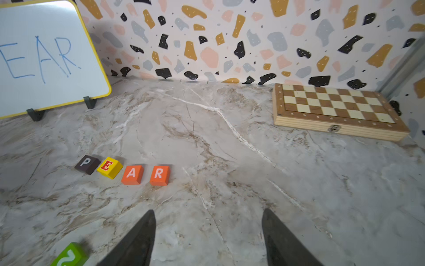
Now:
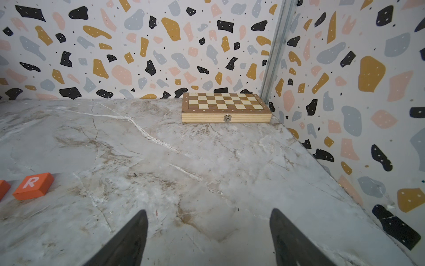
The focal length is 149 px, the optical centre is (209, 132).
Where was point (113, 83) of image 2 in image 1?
[200, 65]
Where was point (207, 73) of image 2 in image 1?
[308, 57]
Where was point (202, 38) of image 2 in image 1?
[317, 11]
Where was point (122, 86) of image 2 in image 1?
[208, 68]
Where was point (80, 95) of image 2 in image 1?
[170, 75]
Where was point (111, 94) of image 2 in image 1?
[197, 75]
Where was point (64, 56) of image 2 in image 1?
[162, 38]
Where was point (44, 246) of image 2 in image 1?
[177, 235]
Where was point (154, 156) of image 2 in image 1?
[250, 165]
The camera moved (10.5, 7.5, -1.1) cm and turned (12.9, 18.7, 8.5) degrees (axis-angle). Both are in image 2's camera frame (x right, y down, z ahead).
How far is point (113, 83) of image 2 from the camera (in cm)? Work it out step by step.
Match in image 1: (200, 65)
Lens distortion: small, but non-square pixels can throw off triangulation
Depth by eye ≈ 48.8 cm
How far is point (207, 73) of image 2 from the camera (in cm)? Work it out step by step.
Match in image 1: (308, 57)
Lens distortion: small, but non-square pixels can throw off triangulation
Depth by eye ≈ 51.9 cm
